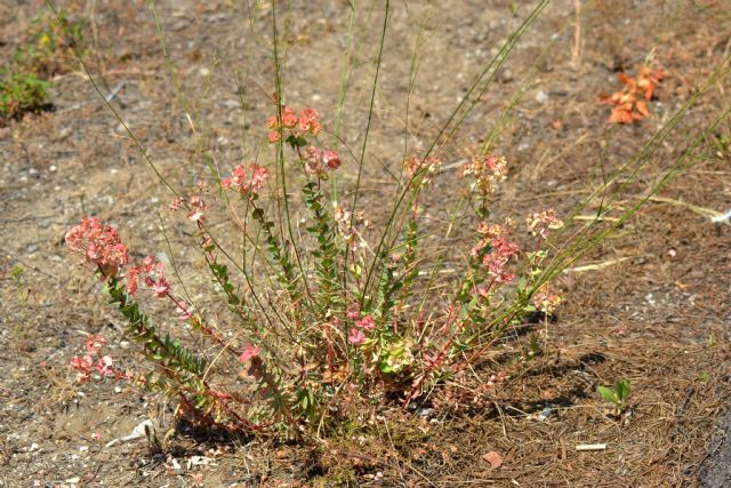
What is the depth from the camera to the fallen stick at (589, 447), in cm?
256.4
